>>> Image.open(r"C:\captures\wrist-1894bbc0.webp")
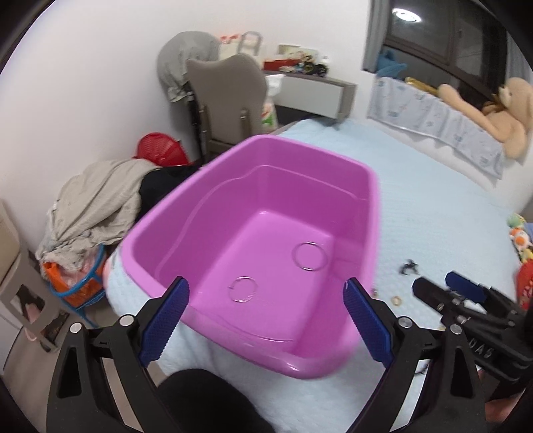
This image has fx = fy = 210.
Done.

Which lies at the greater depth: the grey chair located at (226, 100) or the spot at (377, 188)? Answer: The grey chair located at (226, 100) is farther.
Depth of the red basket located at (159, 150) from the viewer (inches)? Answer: Estimated at 35.9 inches.
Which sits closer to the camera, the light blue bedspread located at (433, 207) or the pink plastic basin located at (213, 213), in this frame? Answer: Looks like the pink plastic basin.
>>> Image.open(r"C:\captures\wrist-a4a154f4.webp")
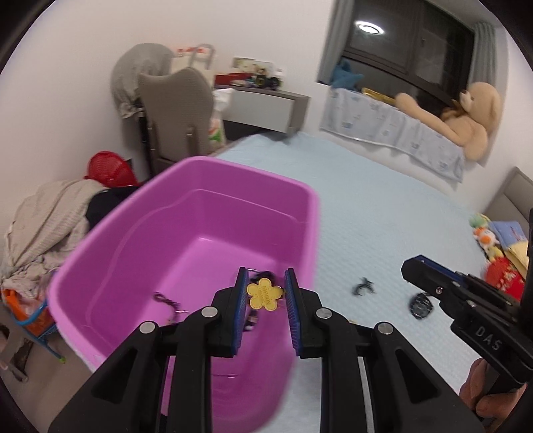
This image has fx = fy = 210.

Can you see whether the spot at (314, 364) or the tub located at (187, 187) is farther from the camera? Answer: That's the tub located at (187, 187).
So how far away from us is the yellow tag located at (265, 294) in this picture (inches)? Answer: Maybe 4.7 inches.
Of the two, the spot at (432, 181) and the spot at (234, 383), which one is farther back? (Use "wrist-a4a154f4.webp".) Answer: The spot at (432, 181) is deeper.
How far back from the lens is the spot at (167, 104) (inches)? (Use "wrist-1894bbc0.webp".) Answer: It's about 41.2 inches away.
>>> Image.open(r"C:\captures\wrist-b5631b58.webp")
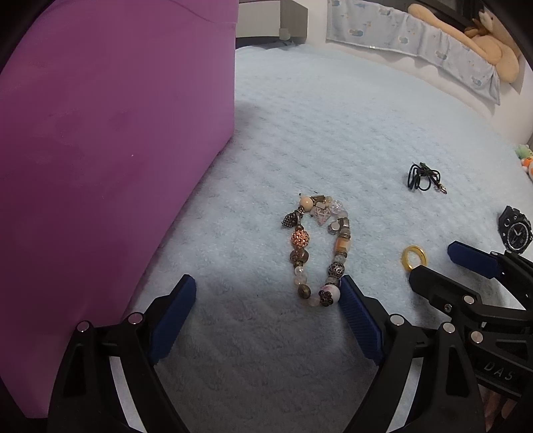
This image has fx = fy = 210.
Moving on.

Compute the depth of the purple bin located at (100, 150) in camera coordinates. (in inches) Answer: Around 2.1 inches.
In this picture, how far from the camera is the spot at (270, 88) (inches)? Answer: Roughly 11.3 inches from the viewpoint.
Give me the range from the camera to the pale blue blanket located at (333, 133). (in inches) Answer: Looks like 7.8 inches.
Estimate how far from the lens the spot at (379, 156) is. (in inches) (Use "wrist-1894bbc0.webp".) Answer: It's roughly 31.5 inches from the lens.
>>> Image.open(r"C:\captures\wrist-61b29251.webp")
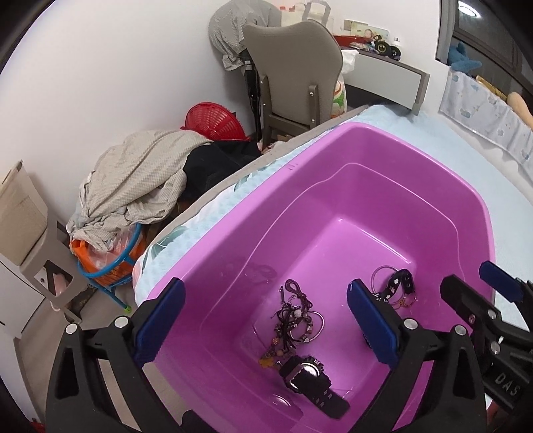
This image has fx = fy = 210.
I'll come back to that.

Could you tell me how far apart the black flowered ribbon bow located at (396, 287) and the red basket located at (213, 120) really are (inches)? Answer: They're about 36.8 inches apart.
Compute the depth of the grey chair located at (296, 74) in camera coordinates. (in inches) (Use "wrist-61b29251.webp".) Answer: That's 24.7 inches.
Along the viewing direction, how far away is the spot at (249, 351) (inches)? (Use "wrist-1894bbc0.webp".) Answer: The spot at (249, 351) sits about 5.0 inches away.
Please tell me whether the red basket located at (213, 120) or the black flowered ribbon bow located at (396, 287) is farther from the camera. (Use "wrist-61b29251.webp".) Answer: The red basket is more distant.
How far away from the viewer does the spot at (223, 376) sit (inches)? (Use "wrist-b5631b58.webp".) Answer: Depth: 3.1 inches.
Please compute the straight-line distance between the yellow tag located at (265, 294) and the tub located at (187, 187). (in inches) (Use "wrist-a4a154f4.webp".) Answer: Straight line: 11.9 inches.
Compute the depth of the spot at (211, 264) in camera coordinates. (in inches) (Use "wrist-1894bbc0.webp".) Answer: It's 14.6 inches away.
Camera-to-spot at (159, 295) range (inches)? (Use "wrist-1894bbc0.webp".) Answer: 5.8 inches or so.
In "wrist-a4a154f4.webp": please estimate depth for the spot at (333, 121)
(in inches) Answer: Estimated at 46.5 inches.
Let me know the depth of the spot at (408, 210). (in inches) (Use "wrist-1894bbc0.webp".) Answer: About 21.5 inches from the camera.
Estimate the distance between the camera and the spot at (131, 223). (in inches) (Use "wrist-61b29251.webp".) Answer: It's 25.3 inches away.
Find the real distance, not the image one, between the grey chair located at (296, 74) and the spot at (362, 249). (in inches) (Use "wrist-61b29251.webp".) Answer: Close to 27.2 inches.
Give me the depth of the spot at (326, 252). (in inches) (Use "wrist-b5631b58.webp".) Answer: The spot at (326, 252) sits about 4.8 inches away.
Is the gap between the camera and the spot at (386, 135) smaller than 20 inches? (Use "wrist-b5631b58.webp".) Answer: Yes
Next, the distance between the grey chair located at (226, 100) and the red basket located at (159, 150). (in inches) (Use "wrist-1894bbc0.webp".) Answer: 16.9 inches
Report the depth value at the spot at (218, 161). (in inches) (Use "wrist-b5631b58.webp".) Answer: The depth is 6.8 inches.
